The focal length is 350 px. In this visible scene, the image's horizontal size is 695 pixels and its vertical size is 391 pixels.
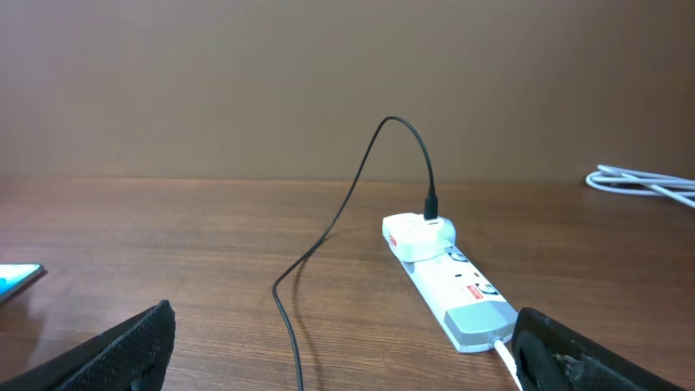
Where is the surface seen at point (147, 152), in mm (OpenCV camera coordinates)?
(-377, -80, 670)

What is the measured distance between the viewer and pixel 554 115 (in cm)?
54.2

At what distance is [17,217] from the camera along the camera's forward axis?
563mm

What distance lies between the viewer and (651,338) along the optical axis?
30.0 cm

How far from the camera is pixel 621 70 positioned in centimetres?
50.1

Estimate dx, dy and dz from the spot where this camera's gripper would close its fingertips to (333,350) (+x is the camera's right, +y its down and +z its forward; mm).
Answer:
(-9, 101, 211)

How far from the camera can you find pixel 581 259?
403mm

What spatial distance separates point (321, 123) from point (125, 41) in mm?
354

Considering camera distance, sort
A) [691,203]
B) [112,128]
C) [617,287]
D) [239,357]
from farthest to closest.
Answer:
[112,128], [691,203], [617,287], [239,357]

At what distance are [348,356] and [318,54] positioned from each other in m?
0.438

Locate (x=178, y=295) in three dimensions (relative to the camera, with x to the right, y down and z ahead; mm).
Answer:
(-178, 109, 377)

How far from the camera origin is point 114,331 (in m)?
0.074

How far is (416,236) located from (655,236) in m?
0.322

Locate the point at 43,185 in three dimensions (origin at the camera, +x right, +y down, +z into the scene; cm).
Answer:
(-58.8, -1.8, 68.3)

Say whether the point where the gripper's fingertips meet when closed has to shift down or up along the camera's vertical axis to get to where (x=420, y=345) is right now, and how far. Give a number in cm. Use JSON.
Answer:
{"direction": "down", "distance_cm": 9.7}

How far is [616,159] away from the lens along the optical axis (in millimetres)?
557

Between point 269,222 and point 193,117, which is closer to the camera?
point 269,222

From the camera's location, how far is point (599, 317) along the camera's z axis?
1.063 feet

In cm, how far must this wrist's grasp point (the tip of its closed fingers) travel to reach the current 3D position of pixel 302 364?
23.0

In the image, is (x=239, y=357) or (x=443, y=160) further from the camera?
(x=443, y=160)

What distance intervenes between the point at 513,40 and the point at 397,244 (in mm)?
357

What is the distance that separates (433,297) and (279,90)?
415 millimetres

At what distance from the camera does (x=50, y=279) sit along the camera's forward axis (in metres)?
0.413

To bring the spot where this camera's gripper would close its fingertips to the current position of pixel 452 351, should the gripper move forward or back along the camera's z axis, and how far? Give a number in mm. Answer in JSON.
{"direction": "forward", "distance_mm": 204}

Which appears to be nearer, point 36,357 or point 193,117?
point 36,357

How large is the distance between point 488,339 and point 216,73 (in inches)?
21.58

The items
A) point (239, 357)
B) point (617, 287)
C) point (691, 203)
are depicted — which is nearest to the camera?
point (239, 357)
